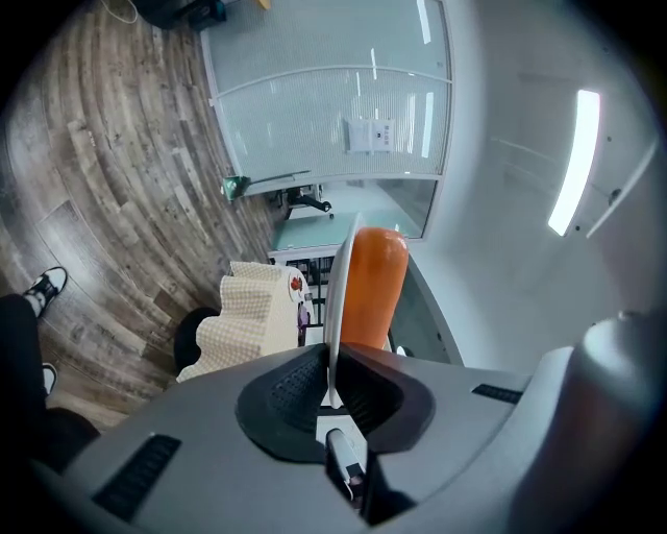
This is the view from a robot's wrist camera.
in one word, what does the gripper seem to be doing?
holding
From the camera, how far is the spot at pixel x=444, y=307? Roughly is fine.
5 ft.
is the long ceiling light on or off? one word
on
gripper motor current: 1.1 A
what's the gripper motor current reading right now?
1.1 A
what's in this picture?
a sideways wrist-camera view of a room with a wood-look floor, frosted glass panels and a table with a checkered cloth, with a rounded orange object and a white edge-on object right by the gripper.
